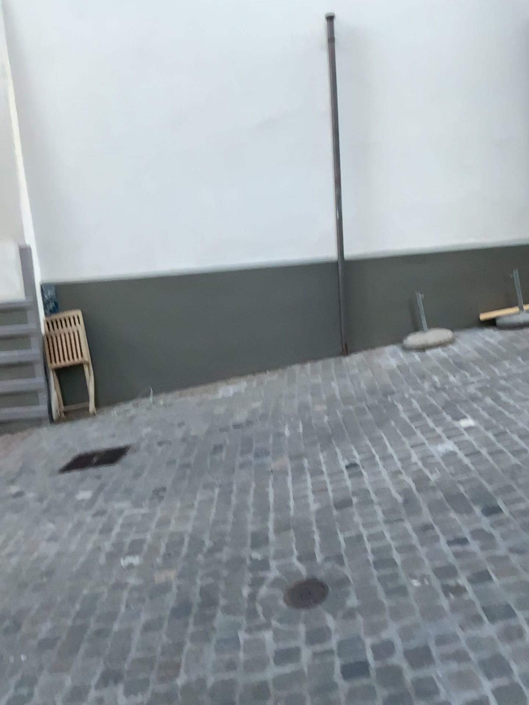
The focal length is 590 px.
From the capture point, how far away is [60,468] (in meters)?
4.55

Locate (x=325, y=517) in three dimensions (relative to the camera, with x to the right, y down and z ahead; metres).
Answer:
(0.30, 0.85, 2.87)

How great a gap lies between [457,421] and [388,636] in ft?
6.12

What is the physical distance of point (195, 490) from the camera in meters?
3.55

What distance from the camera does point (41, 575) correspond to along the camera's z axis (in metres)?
2.95

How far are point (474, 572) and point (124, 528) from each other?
1886mm

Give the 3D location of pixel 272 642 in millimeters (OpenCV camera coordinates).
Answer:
(34, 1067, 2107)

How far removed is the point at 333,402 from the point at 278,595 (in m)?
2.39

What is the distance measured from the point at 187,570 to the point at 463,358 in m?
3.14

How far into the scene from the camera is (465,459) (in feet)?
10.1

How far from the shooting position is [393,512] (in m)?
2.76

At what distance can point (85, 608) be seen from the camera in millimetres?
2566

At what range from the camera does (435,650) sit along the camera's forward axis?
1.90 m

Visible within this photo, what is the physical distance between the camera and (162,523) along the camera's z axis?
10.5 ft

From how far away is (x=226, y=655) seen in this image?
209cm

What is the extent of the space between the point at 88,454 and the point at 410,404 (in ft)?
8.48

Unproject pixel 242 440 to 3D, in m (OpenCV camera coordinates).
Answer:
(-0.15, 0.70, 4.26)

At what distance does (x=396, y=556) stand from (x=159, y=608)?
101cm
